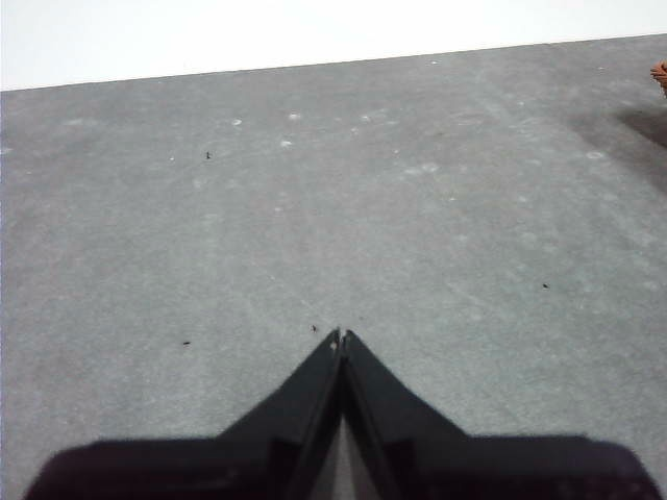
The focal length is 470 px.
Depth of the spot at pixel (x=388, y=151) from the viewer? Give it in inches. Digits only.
17.8

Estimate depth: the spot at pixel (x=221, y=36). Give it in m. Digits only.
0.652

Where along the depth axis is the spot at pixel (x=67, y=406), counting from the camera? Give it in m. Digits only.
0.233

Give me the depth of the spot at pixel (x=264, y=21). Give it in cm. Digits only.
65.1

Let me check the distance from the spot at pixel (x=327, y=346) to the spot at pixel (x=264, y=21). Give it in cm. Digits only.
63.9

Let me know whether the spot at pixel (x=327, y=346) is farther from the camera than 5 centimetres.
Yep

